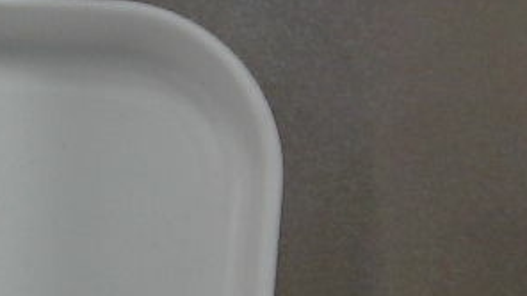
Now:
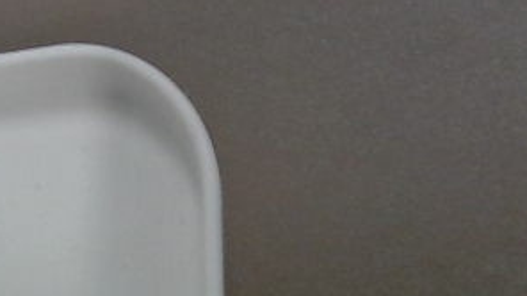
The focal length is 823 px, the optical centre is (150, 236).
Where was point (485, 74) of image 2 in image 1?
out of view
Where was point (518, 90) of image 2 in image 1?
out of view
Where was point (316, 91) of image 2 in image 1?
out of view
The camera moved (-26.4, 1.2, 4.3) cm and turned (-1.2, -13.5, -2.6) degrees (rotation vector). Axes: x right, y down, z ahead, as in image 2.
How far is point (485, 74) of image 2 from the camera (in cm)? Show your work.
In image 1: out of view, so can't triangulate
Depth ≈ 20.1 cm
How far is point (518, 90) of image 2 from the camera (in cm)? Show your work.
In image 1: out of view, so can't triangulate
Depth ≈ 19.7 cm
